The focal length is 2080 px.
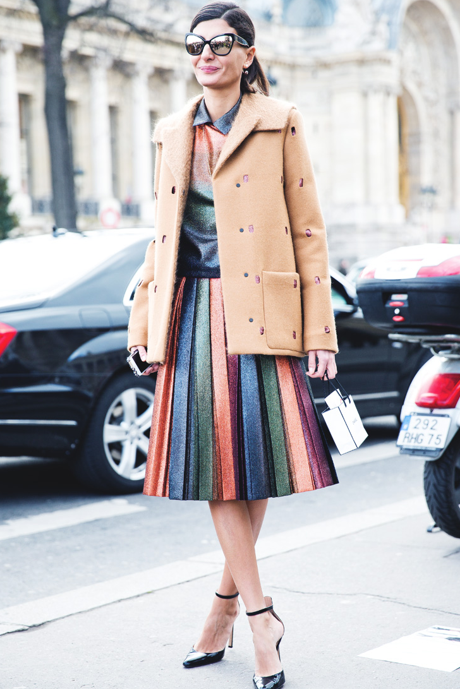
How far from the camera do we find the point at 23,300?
12180 millimetres

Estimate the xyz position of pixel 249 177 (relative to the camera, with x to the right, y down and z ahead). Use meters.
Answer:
(0.06, -0.51, 6.33)

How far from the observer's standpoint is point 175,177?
645cm

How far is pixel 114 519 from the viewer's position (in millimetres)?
11667

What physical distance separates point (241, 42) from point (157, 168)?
1.84 ft

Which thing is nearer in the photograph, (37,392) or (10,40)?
(37,392)

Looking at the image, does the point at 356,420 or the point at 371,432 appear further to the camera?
the point at 371,432

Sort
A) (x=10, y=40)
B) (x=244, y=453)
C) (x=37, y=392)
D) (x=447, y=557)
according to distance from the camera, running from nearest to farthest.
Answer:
(x=244, y=453)
(x=447, y=557)
(x=37, y=392)
(x=10, y=40)

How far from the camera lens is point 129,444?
42.5 feet

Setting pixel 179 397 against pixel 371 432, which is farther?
pixel 371 432

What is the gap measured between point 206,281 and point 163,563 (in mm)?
3448

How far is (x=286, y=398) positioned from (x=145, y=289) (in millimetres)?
744

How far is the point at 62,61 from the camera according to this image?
124ft

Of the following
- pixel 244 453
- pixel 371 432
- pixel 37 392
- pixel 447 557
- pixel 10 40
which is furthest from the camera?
pixel 10 40

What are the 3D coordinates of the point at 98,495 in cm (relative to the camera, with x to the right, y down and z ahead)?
(-83, 95, 1305)

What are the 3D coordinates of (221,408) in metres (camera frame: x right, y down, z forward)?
(-0.03, 0.20, 6.37)

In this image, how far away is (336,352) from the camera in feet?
21.8

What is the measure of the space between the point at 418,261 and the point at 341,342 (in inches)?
254

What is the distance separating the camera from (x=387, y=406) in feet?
54.7

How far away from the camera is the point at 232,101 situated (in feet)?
21.6

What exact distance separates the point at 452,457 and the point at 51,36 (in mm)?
28464

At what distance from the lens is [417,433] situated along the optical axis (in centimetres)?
962

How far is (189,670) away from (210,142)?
1.69 m
